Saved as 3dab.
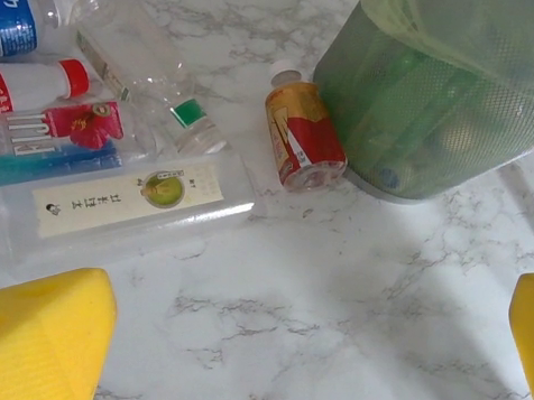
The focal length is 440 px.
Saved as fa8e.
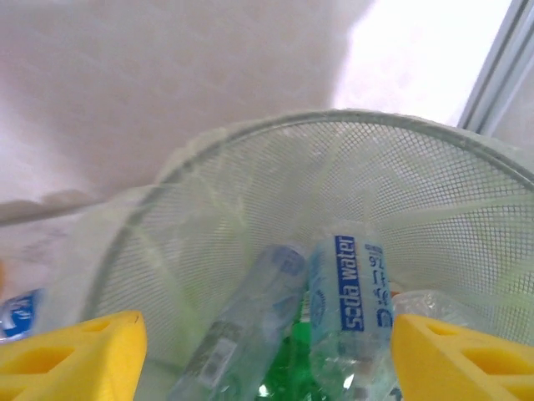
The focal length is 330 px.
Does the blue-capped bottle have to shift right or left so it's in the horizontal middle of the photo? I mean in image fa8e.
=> Left
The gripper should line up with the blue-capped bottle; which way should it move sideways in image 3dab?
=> Left
